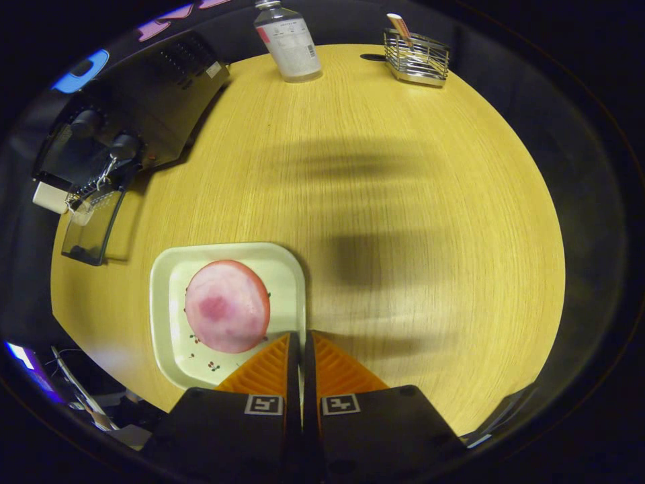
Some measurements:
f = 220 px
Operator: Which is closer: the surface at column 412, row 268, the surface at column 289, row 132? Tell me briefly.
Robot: That would be the surface at column 412, row 268.
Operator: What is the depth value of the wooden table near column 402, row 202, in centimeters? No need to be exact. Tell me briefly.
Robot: 15 cm.
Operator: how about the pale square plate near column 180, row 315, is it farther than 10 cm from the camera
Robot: yes
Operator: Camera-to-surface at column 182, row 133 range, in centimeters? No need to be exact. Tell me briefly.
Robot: 19 cm from the camera.
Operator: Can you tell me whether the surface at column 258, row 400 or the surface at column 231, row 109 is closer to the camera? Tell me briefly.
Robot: The surface at column 258, row 400 is closer.
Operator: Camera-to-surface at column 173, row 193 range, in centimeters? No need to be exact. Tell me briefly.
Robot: That's 21 cm.
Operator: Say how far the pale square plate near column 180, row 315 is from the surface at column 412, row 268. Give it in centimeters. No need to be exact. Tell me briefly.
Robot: I'd say 20 cm.
